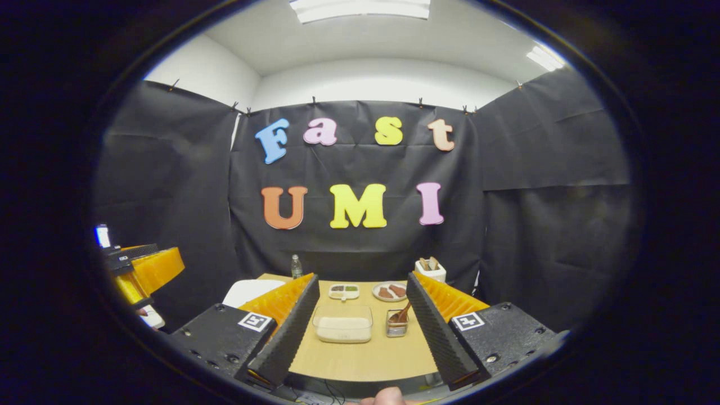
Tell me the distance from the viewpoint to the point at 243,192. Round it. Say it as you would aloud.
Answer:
One hundred six centimetres
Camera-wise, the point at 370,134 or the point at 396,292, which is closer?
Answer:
The point at 396,292
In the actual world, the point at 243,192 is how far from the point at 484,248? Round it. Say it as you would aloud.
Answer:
One hundred eighty-two centimetres
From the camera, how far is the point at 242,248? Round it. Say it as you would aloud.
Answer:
One hundred seven centimetres
